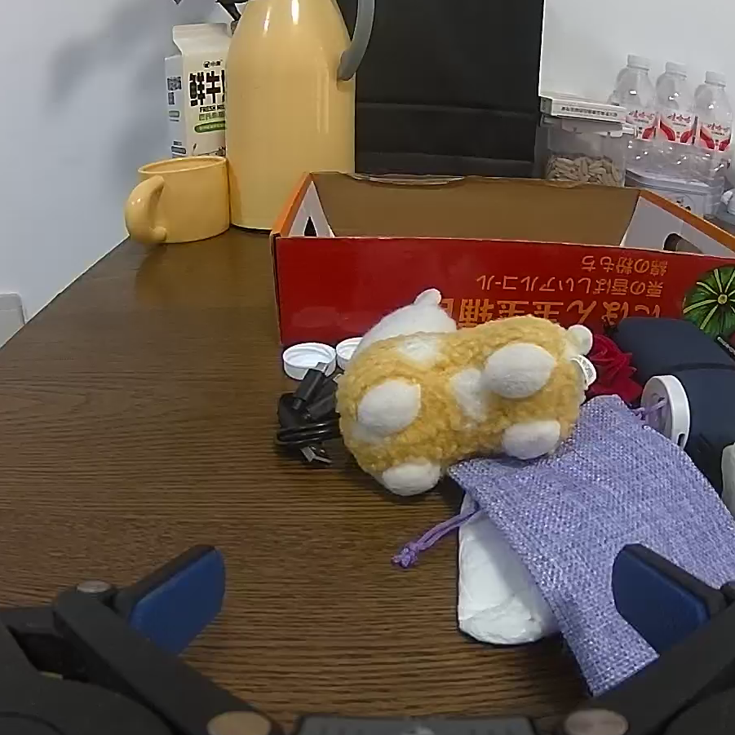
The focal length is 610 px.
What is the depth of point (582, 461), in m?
0.233
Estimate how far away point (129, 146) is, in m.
0.777
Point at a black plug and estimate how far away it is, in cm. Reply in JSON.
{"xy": [306, 418], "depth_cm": 28.2}
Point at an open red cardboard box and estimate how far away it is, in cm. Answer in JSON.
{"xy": [506, 280], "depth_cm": 35.4}
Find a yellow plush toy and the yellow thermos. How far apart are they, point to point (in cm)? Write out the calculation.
Yellow plush toy: at (465, 398), depth ≈ 23.0 cm
Yellow thermos: at (294, 92), depth ≈ 53.7 cm
Difference across the image ≈ 33.3 cm
Depth difference = 53.7 - 23.0 = 30.7 cm
Total distance = √(difference across the image² + depth difference²) = √(33.3² + 30.7²) = 45.3 cm
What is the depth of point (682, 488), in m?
0.224
